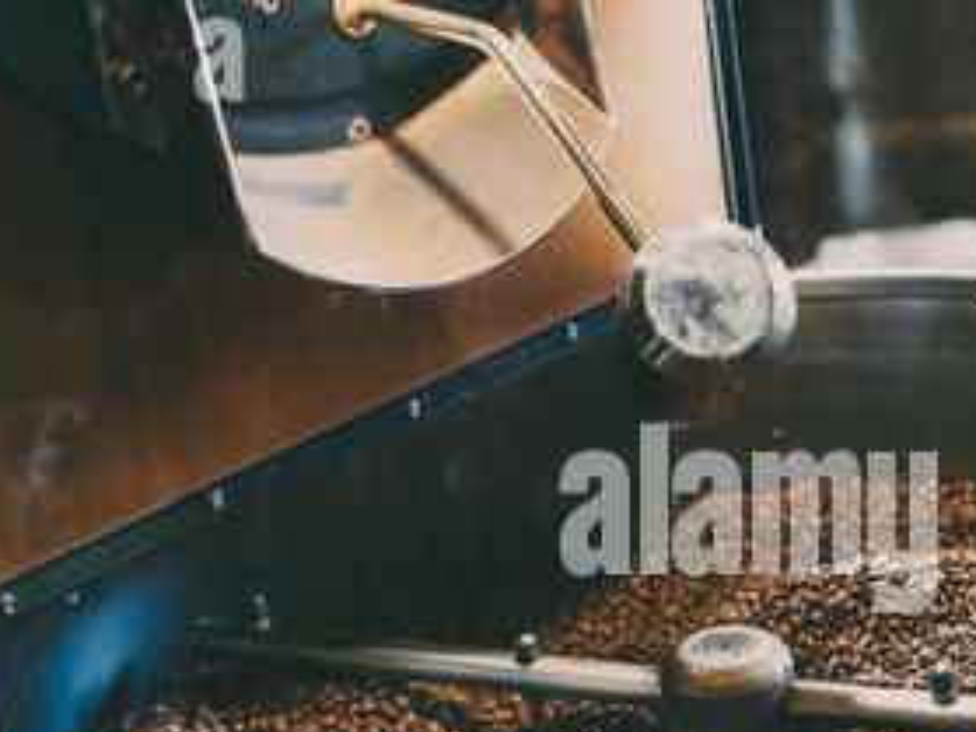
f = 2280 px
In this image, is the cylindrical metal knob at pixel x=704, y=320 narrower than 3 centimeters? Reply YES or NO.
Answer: NO
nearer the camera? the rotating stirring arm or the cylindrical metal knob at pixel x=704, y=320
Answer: the cylindrical metal knob
